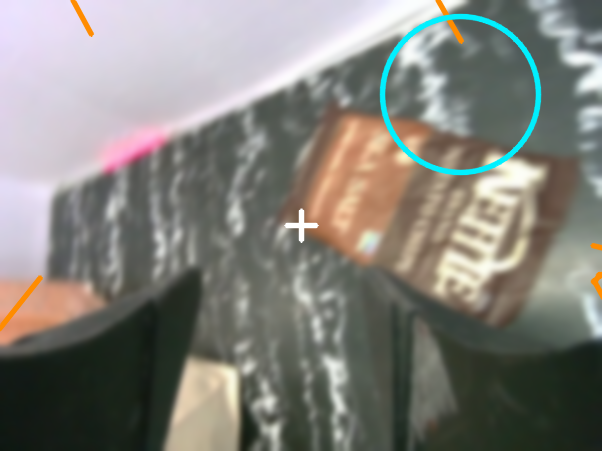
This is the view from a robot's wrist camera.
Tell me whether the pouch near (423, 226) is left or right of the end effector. Right
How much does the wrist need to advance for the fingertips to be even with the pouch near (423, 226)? 0.156 meters
